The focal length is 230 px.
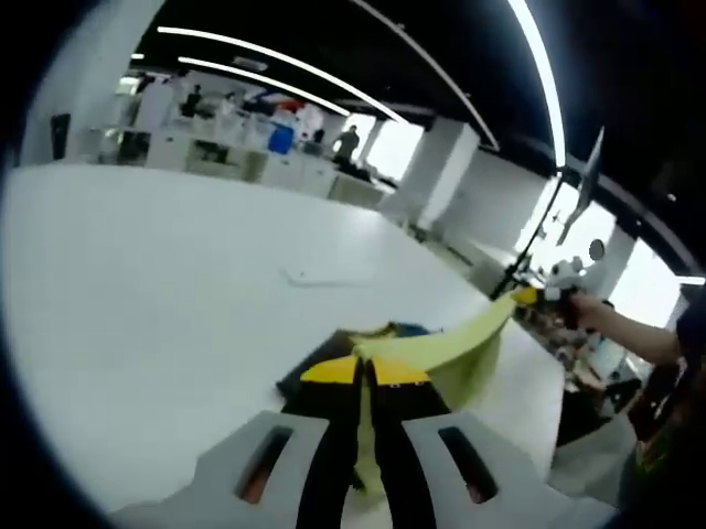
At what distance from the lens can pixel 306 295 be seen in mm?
399

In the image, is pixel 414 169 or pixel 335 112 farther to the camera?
pixel 335 112

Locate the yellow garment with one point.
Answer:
[447, 347]

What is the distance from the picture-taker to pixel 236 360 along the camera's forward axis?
0.226 m

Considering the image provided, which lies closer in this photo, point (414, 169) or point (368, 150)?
point (414, 169)

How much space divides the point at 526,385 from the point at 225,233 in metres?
0.781

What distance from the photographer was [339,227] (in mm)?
809

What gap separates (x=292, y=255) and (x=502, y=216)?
4.755 metres

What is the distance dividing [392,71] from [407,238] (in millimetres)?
3800

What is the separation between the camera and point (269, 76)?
4.314 m

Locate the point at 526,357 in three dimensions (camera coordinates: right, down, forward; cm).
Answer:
(48.1, 28.5, 51.7)

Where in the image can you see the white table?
(143, 309)

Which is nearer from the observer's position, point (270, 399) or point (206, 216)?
point (270, 399)

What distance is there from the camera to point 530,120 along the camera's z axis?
2390 millimetres

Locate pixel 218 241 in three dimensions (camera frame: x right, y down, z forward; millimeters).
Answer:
(-292, -37, 414)

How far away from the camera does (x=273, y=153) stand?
6.366 ft

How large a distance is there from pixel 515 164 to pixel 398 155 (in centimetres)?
277.4

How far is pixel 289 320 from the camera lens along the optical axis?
1.080 feet

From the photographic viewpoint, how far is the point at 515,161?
12.536 feet
